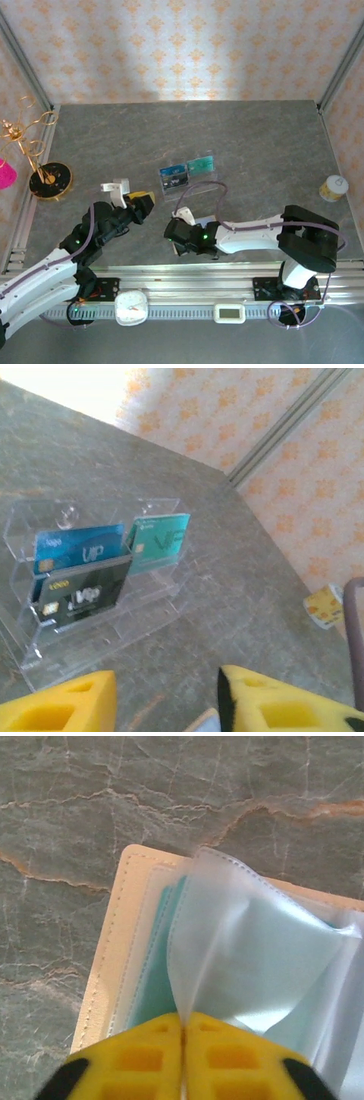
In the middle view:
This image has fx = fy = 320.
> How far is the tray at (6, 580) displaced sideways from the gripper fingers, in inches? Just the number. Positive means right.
-5.6
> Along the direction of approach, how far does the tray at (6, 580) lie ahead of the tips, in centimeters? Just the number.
17.5
